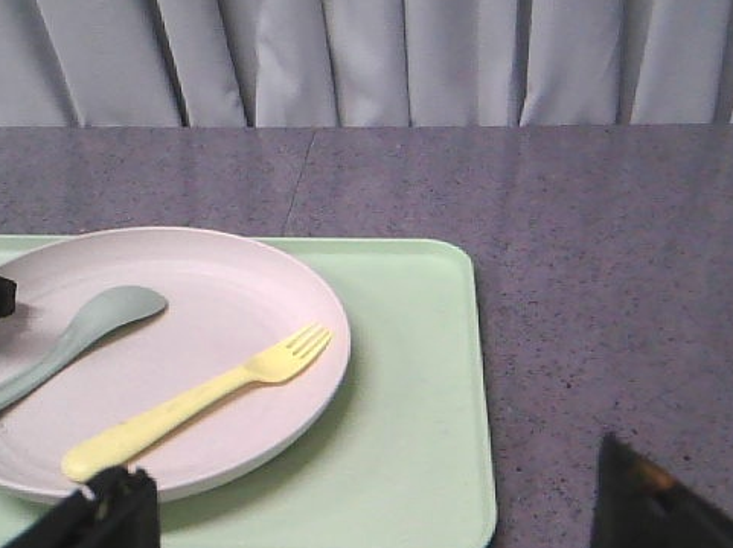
Query: Which is farther from the robot gripper's fingertips: the green tray at 384,490, or the cream plate at 235,293?
Result: cream plate
Query: On screen, must the green tray at 384,490 move down or up to reach the grey-green spoon at 113,308?
Result: up
Query: Tell me which way the grey-green spoon at 113,308 should move sideways to be centred in the frame.
Result: right
Query: With a forward move of 50 cm, do the fingertips end up short of where they'd be level with the grey-green spoon at 113,308? Yes or no?
Result: No.
